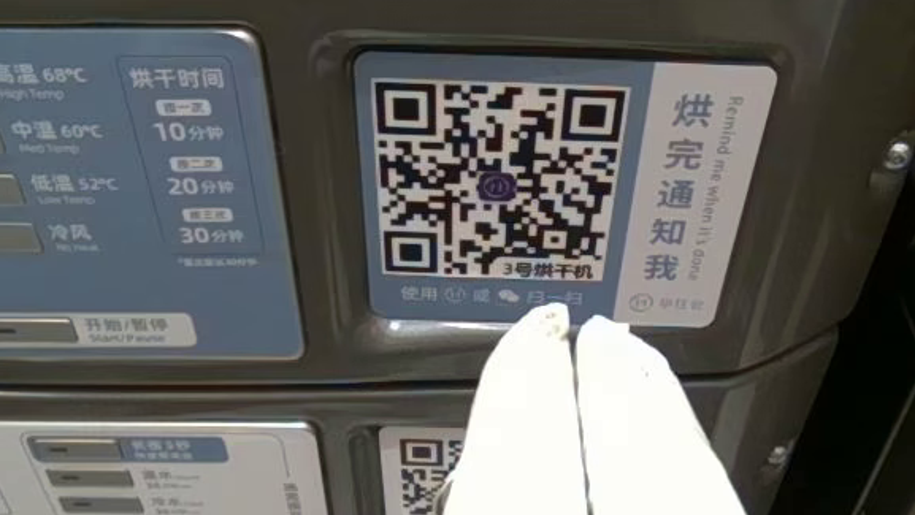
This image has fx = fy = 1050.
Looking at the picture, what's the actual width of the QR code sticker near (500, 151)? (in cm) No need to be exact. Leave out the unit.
6

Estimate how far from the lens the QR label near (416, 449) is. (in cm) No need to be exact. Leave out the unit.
35

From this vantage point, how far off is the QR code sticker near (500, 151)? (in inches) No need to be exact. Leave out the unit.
10

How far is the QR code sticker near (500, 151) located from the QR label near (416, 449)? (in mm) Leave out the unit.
120

